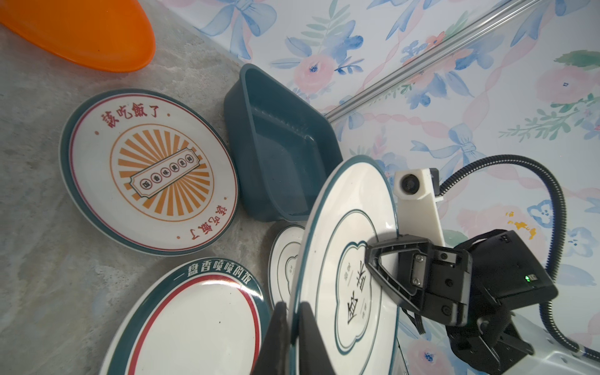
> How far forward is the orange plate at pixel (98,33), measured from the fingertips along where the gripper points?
21.6 centimeters.
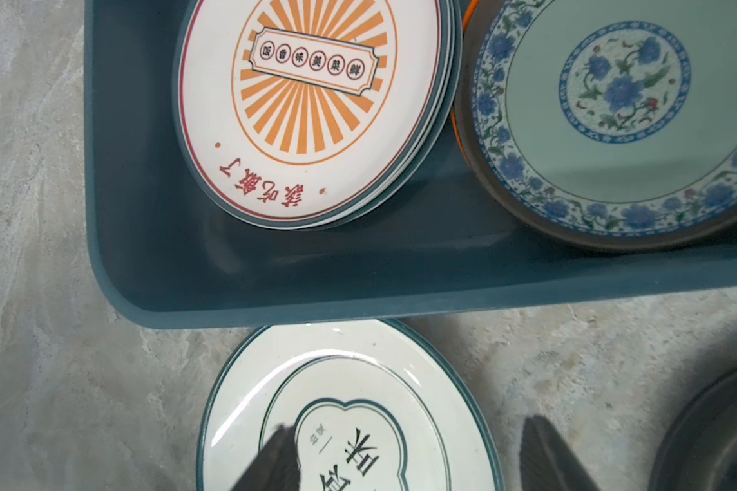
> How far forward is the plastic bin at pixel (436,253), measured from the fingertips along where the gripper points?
13.9 centimeters.
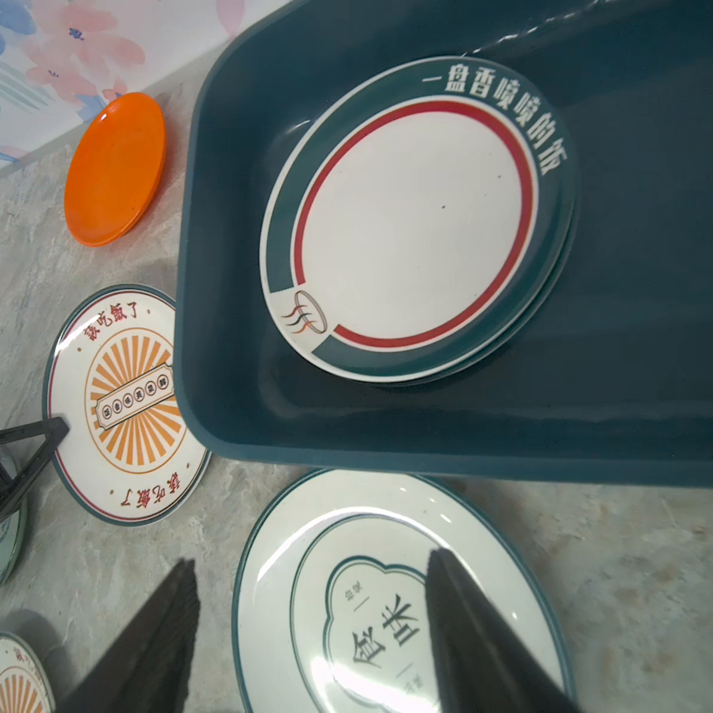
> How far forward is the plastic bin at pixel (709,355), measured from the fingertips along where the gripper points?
9.6 centimeters.
